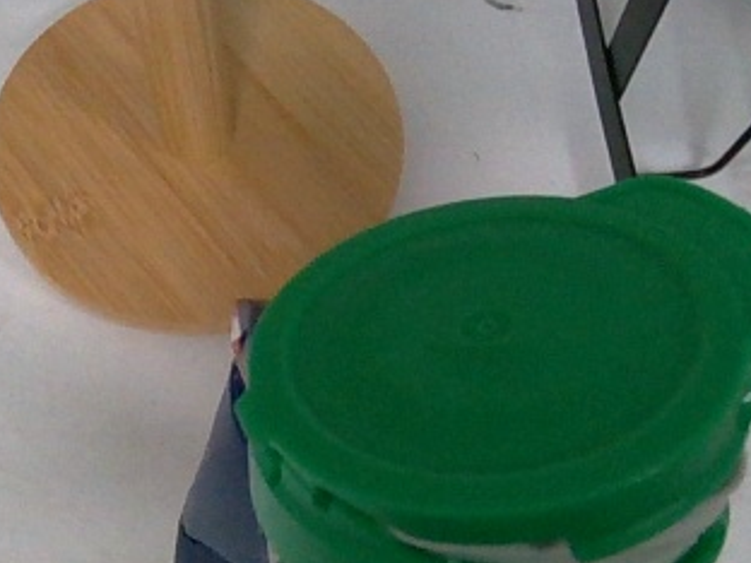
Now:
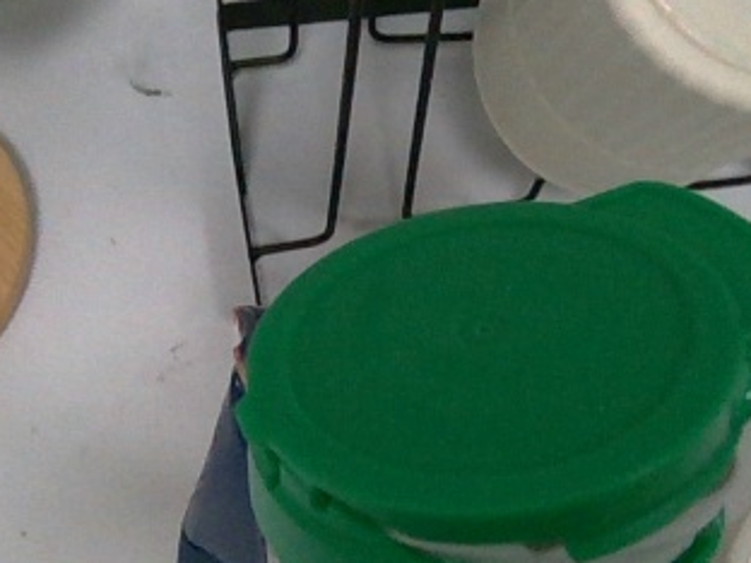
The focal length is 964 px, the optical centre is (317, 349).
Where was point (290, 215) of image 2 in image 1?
[658, 146]
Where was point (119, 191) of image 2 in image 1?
[478, 106]
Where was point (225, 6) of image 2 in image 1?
out of view
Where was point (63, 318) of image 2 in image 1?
hidden
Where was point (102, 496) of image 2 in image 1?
hidden
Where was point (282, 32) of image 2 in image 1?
out of view
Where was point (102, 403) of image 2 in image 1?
hidden
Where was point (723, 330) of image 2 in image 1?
on the gripper
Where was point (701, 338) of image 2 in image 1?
on the gripper
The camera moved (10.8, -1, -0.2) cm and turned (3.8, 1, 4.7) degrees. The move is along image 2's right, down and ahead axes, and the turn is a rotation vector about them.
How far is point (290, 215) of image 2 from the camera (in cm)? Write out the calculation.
Match in image 1: (658, 146)
Lens distortion: small
Corrected for the turn = (658, 146) rotated by (-3.8, -1, -4.7) degrees = (620, 187)
Shift in x = 620 - 290 = 330 px
Pixels from centre = 620 - 317 = 303 px
Depth = (focal length * move right - pixels from centre * move ahead) / shift = (964 * 10.8 - 303 * (-0.2)) / 330 = (10411.2 - (-60.6)) / 330 = 10471.8 / 330 = 31.7 cm
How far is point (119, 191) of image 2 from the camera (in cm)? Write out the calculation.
Match in image 1: (478, 106)
Lens distortion: small
Corrected for the turn = (478, 106) rotated by (-3.8, -1, -4.7) degrees = (441, 162)
Shift in x = 441 - 119 = 322 px
Pixels from centre = 441 - 317 = 124 px
Depth = (focal length * move right - pixels from centre * move ahead) / shift = (964 * 10.8 - 124 * (-0.2)) / 322 = (10411.2 - (-24.8)) / 322 = 10436 / 322 = 32.4 cm
